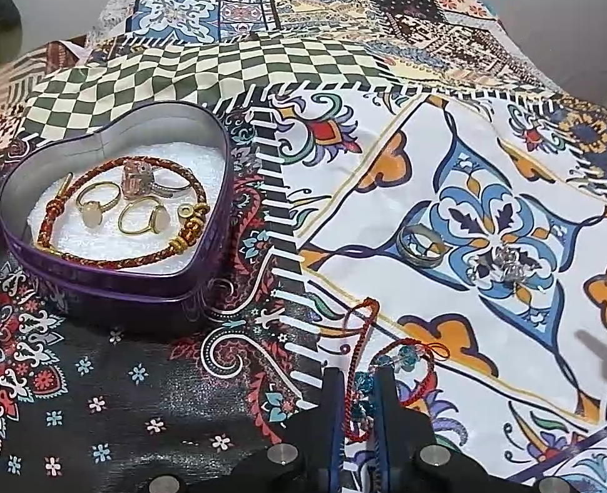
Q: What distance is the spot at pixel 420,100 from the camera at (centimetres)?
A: 20.1 centimetres.
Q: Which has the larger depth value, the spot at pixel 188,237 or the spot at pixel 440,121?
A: The spot at pixel 440,121.
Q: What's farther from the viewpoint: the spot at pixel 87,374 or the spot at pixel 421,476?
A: The spot at pixel 87,374.
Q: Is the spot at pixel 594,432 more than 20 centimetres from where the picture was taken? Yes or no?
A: No.
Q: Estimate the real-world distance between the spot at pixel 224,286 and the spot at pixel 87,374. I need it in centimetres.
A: 6.1 centimetres.
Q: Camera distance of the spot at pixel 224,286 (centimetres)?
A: 14.3 centimetres.
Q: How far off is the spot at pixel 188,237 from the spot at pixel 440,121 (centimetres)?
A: 14.5 centimetres.
